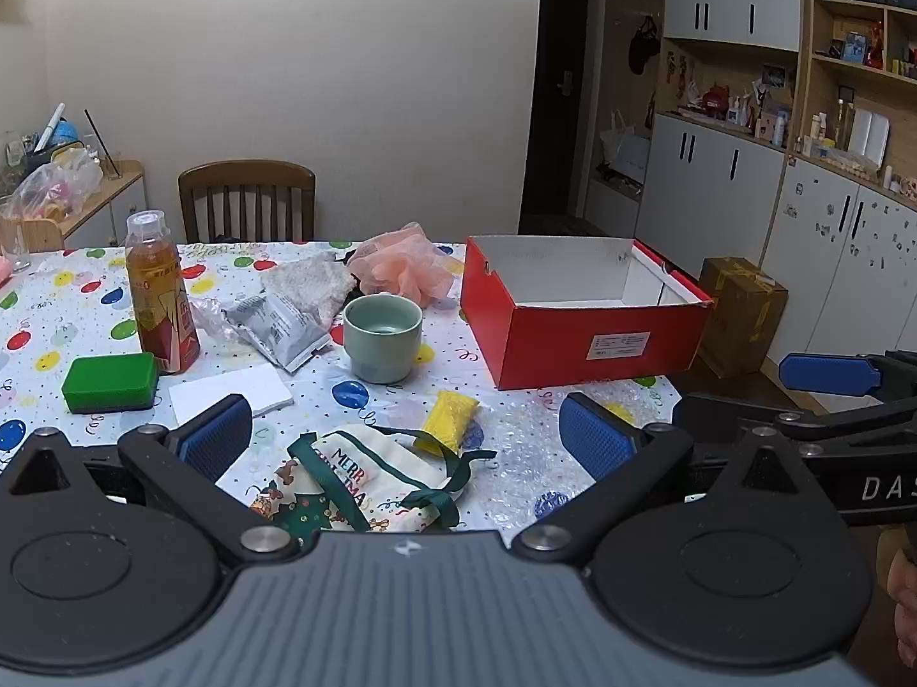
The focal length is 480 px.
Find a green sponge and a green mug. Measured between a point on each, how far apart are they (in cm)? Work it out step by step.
Green sponge: at (115, 381), depth ≈ 44.3 cm
Green mug: at (395, 347), depth ≈ 49.7 cm
Gap across the image ≈ 30.7 cm
Depth gap = 49.7 − 44.3 = 5.4 cm
Distance = √(gap across the image² + depth gap²) = √(30.7² + 5.4²) = 31.2 cm
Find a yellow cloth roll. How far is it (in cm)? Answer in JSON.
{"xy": [451, 413], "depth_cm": 46.1}
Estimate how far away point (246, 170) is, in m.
1.39
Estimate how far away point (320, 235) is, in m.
1.57
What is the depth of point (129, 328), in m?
0.59
